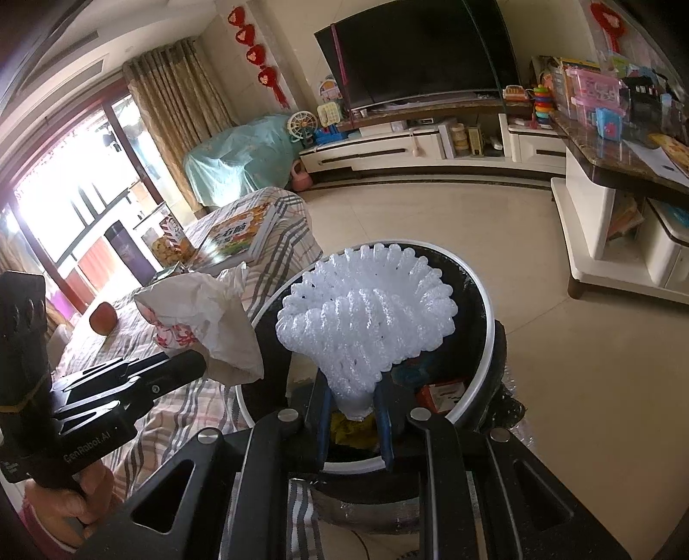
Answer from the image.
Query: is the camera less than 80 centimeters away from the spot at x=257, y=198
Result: Yes
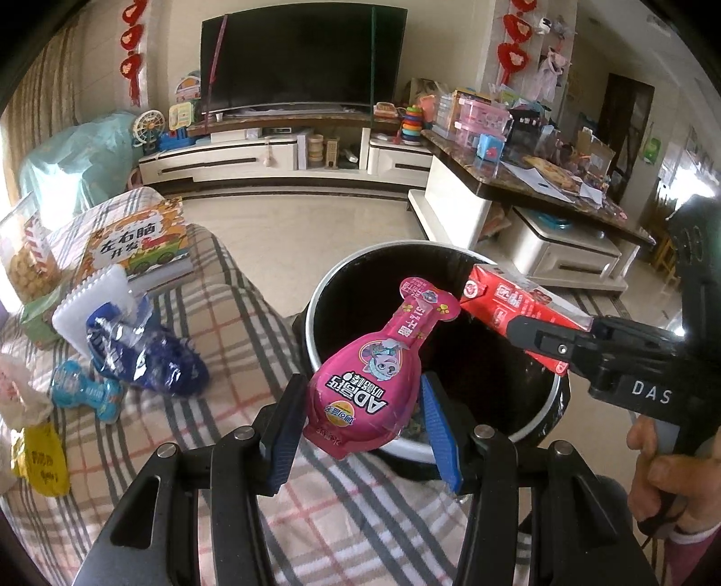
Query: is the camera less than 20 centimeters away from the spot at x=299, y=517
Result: Yes
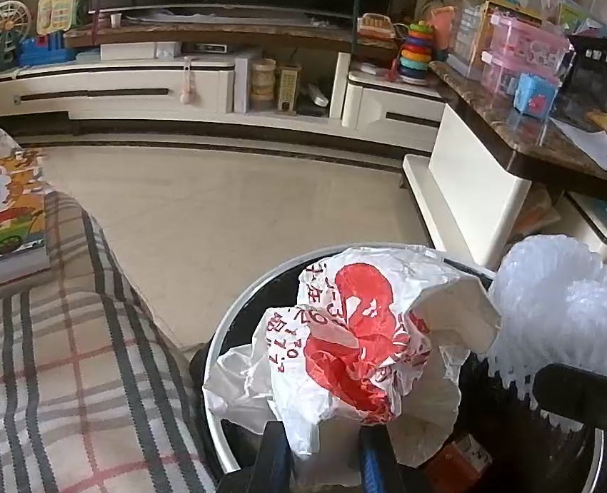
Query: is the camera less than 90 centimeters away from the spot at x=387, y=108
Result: No
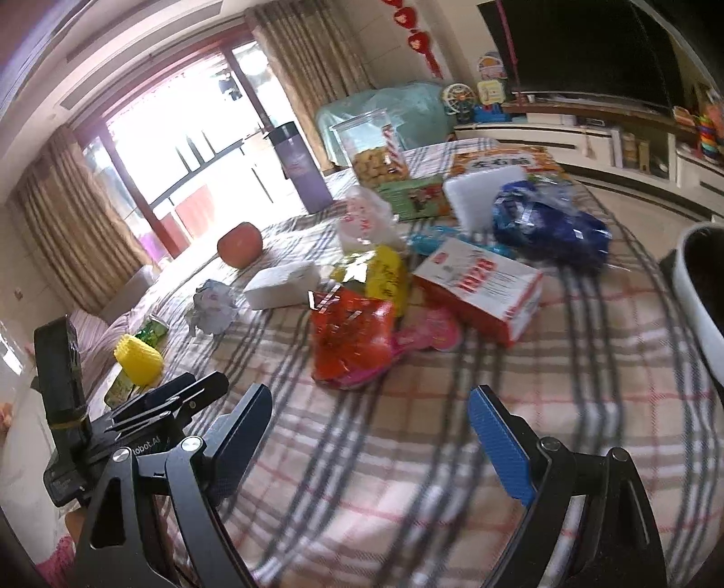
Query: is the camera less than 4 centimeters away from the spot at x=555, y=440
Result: No
